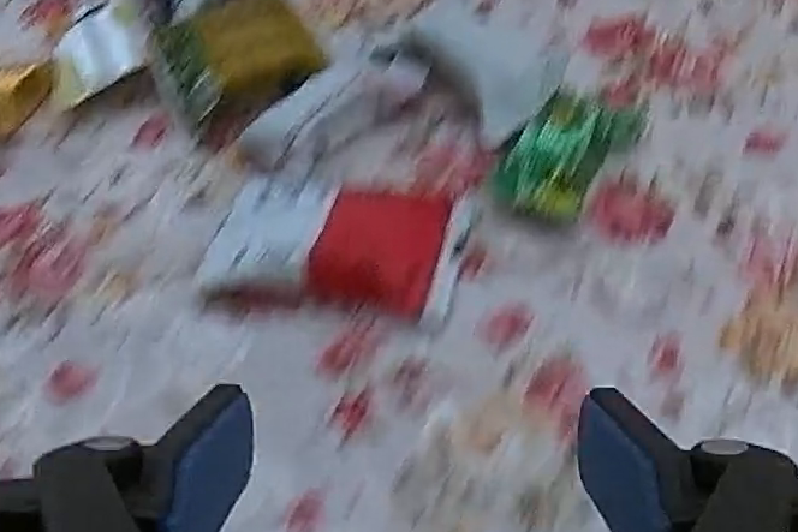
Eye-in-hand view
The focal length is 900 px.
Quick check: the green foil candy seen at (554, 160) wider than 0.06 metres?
Nope
